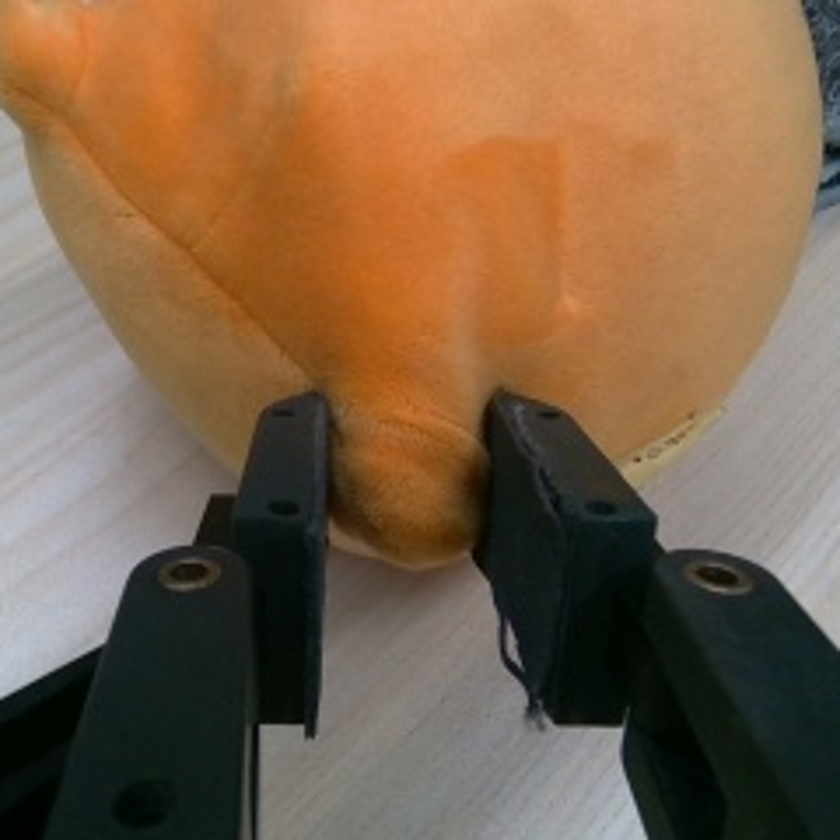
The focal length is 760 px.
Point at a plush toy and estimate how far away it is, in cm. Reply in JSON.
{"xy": [425, 264], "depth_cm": 9.3}
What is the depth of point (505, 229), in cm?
9.4
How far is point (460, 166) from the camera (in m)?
0.091
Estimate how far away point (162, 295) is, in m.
0.102
